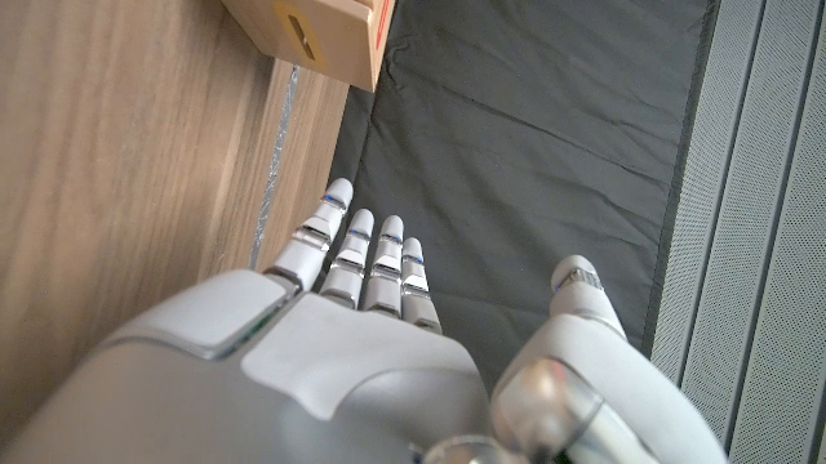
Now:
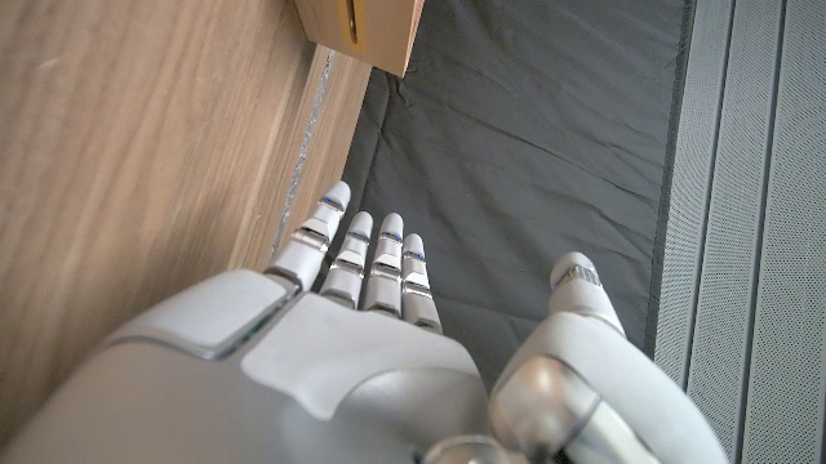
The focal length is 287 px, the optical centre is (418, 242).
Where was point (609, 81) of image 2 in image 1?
[623, 50]
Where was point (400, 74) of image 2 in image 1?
[369, 87]
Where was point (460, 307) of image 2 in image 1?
[458, 301]
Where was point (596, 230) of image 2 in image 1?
[601, 217]
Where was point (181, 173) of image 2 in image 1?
[96, 260]
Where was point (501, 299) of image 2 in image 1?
[498, 292]
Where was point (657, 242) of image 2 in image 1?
[665, 227]
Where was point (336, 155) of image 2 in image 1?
[319, 153]
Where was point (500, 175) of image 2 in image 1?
[499, 162]
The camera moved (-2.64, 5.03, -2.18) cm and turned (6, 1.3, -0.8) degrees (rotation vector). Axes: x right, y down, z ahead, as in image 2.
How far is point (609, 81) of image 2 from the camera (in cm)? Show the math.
In image 1: (623, 50)
Lens distortion: small, but non-square pixels can throw off triangulation
Estimated depth ≈ 77.2 cm
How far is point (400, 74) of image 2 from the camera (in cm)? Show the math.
In image 1: (369, 87)
Lens distortion: small, but non-square pixels can throw off triangulation
Estimated depth ≈ 25.8 cm
